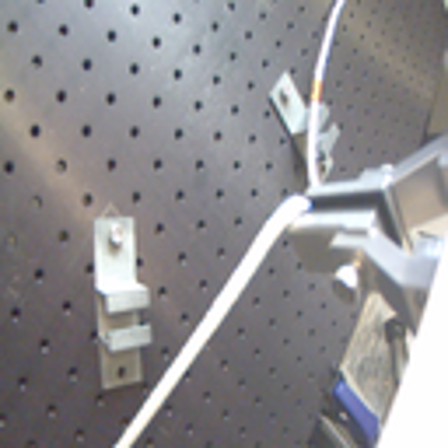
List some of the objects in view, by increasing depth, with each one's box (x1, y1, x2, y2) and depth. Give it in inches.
1. silver metal bracket: [94, 217, 150, 388]; 8.5 in
2. silver metal bracket: [270, 74, 340, 178]; 12.6 in
3. silver metal bracket: [340, 290, 396, 420]; 25.7 in

